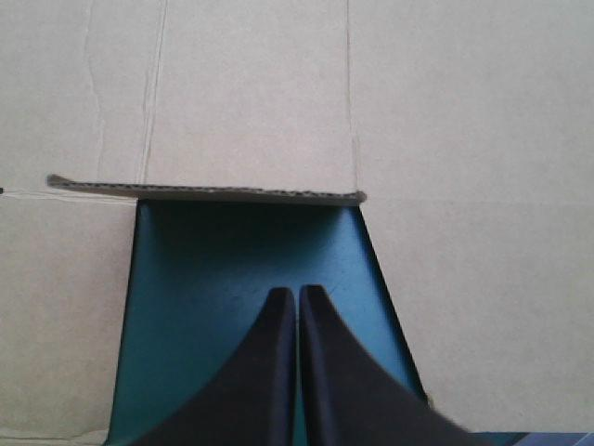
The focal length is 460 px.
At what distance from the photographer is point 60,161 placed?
22.4 cm

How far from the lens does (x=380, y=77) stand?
0.250m

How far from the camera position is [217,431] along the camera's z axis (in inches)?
2.40

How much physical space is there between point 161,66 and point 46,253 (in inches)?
4.27

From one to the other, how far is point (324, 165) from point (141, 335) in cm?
11.7

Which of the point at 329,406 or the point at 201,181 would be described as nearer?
the point at 329,406

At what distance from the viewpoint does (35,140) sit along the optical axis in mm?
226

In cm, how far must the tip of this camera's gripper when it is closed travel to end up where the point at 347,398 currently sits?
5.1

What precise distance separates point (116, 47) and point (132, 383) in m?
0.167

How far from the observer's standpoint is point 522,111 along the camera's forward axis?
0.250 metres

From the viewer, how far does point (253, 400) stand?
6.9cm

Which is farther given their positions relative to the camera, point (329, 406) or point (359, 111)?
point (359, 111)

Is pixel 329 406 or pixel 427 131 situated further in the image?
pixel 427 131

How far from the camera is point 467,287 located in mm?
220

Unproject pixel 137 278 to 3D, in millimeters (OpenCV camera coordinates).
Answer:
(-71, 36, 210)

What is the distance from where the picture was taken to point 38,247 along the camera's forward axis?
21.1 cm

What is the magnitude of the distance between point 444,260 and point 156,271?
0.136m

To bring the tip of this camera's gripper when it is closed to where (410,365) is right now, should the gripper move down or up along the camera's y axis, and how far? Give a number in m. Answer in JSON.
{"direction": "down", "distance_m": 0.044}

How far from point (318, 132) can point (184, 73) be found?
77mm

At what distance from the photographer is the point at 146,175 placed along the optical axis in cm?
22.5

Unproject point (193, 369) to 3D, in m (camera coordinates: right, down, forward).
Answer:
(-0.043, 0.073, 0.199)

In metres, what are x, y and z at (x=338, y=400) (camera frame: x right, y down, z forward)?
(0.007, 0.030, 0.068)

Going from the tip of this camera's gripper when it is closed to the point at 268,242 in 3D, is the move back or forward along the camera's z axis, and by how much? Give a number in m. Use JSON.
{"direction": "forward", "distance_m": 0.099}

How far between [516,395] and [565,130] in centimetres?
13.9

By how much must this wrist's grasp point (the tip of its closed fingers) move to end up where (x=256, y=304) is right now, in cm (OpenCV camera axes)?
(-1.8, 1.6, 9.0)
